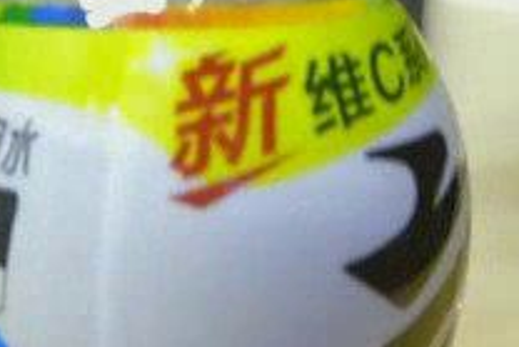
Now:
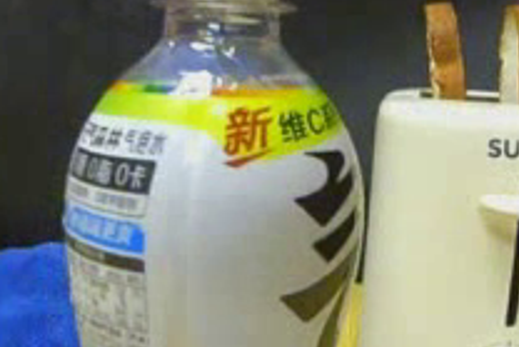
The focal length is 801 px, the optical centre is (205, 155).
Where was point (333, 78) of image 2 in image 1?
out of view
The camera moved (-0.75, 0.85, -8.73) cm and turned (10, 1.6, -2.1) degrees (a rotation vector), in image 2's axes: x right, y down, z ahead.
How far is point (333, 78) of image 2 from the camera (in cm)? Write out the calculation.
Same point in image 1: out of view, so can't triangulate
Depth ~ 59.6 cm
